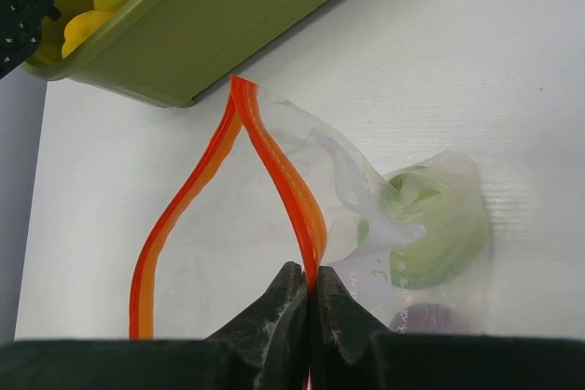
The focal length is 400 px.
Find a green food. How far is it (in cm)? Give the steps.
Location: (432, 198)
Edge pixels: (425, 167), (445, 281)
Span in the image = sqrt((445 - 425)**2 + (281 - 167)**2) = 116 px
Actual span ~ 10.3 cm
Depth = focal length * actual span / span in the image = 400 * 10.3 / 116 = 35.5 cm
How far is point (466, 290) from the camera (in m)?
0.34
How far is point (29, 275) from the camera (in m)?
0.62
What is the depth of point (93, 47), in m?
0.34
